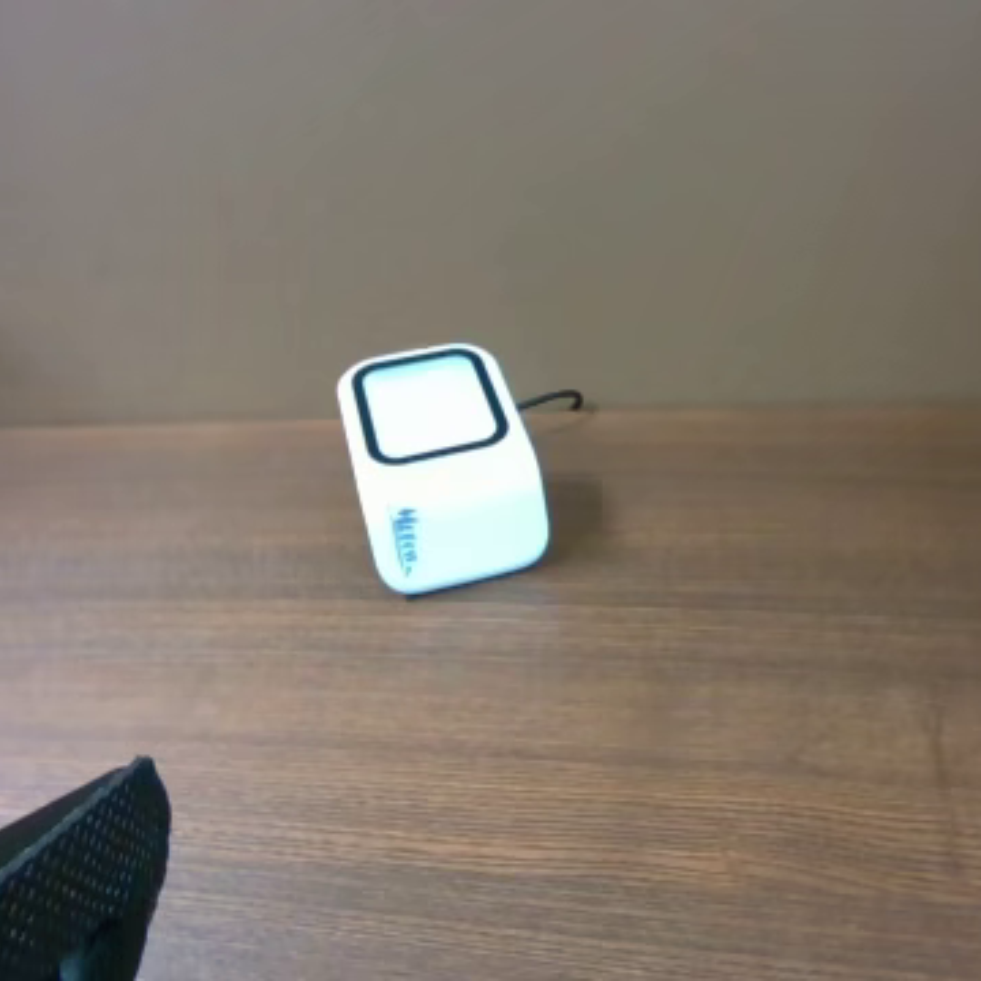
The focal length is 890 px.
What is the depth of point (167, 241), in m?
0.614
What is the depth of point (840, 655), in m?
0.376
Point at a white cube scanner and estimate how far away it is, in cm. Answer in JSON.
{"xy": [448, 475], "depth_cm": 43.0}
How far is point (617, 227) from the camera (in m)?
0.568
